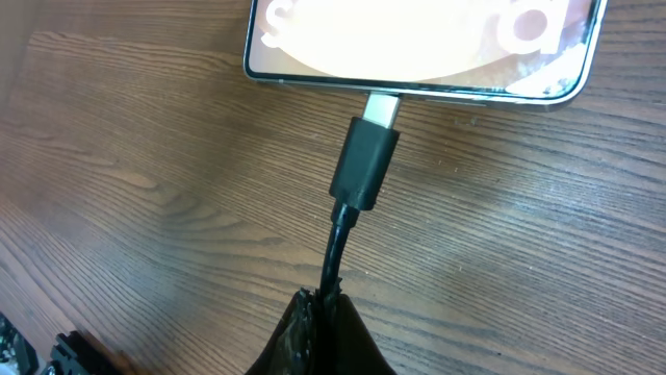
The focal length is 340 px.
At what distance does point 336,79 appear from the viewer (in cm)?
8.0

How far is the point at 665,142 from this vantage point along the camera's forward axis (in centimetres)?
19.8

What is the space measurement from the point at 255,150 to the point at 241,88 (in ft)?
0.243

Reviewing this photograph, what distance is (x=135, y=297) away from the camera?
373mm

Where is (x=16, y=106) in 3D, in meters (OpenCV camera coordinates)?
(-0.548, -0.138, 0.584)

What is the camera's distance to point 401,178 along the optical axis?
0.264 m

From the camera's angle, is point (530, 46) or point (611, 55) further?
point (611, 55)

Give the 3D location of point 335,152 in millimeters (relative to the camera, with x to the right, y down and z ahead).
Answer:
(5, -29, 293)

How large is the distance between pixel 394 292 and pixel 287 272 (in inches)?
3.74

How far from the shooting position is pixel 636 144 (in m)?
0.203

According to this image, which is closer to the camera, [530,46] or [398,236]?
[530,46]

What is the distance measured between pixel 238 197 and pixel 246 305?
10.2 cm

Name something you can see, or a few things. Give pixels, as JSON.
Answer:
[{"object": "black charger cable", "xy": [335, 250]}]

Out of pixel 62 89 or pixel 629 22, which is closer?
pixel 629 22

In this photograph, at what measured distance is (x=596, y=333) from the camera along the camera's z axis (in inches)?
7.76

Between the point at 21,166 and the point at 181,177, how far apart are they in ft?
1.226

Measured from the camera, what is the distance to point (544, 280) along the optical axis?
212mm

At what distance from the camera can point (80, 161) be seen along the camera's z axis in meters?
0.467
